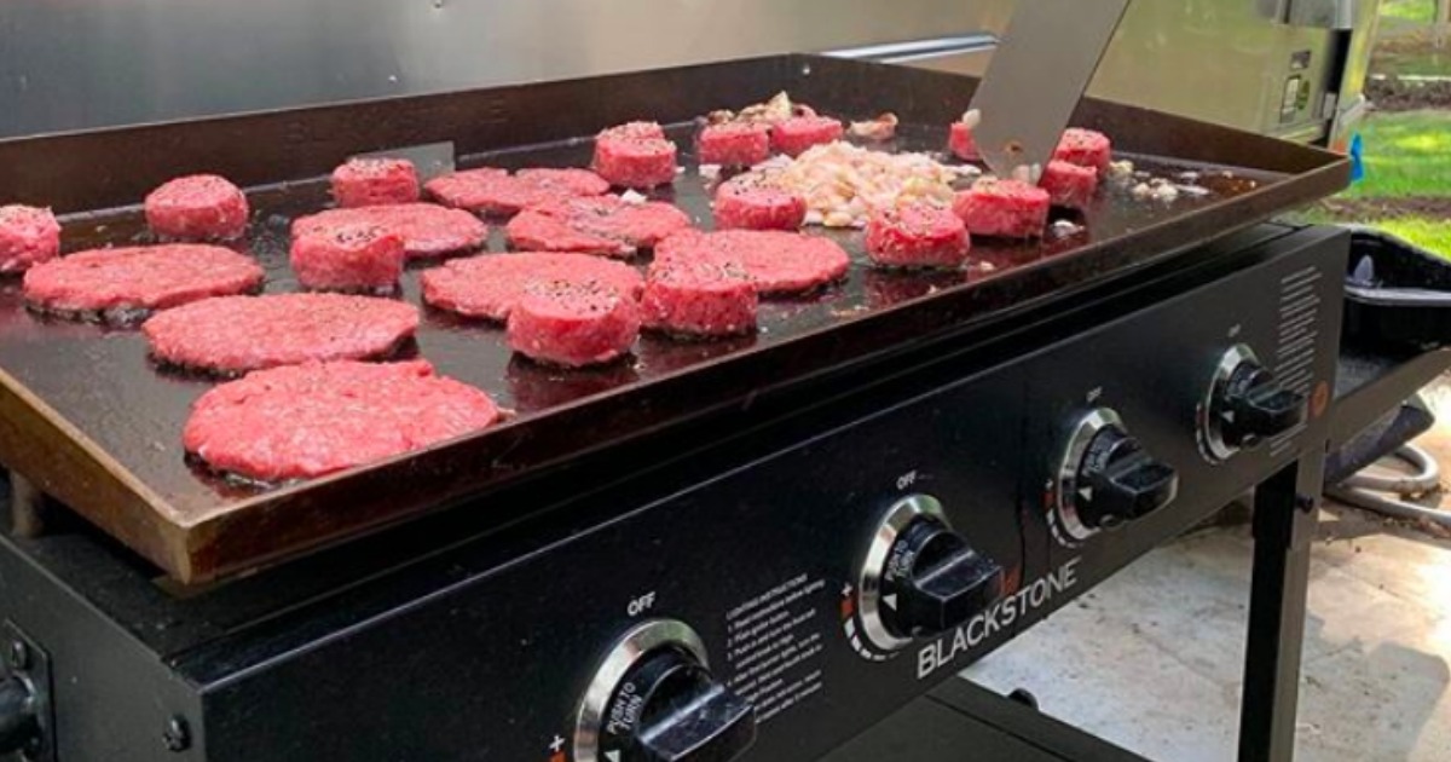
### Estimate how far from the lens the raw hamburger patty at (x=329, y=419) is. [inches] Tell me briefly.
The distance between the lens and the raw hamburger patty at (x=329, y=419) is 35.7 in.

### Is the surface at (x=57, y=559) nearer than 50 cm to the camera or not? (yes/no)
No

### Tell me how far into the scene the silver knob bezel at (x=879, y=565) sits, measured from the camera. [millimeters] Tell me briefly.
The silver knob bezel at (x=879, y=565) is at a depth of 1059 mm.

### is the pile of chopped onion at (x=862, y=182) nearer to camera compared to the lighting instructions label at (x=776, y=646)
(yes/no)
No

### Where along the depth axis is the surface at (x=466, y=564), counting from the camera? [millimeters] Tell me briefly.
Seen from the camera, the surface at (x=466, y=564) lies at a depth of 900 mm.

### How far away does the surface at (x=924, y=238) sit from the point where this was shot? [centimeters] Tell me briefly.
Measured from the camera, the surface at (x=924, y=238) is 118.3 cm away.

